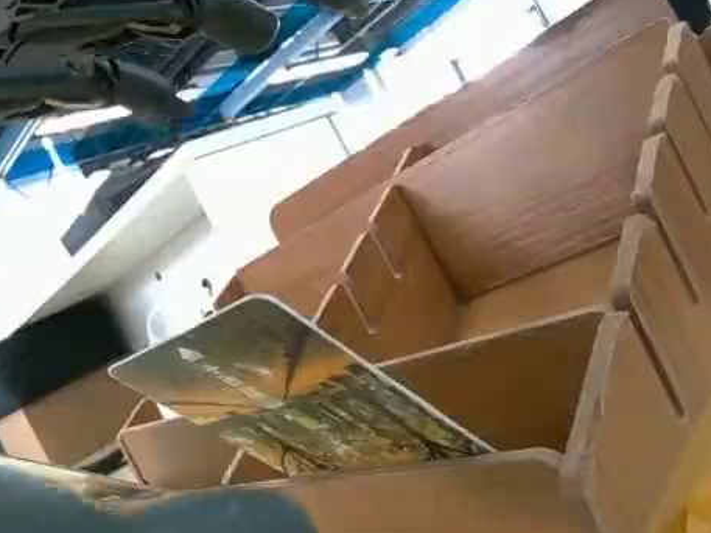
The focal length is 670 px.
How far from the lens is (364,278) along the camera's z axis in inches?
8.56

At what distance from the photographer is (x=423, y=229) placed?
24.6cm

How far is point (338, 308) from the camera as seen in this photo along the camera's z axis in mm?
205

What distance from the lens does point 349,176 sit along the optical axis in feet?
0.910

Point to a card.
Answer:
(283,393)

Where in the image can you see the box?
[548, 204]

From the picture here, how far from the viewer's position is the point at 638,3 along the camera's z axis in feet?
0.670

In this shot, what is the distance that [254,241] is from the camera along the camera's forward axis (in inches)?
22.08
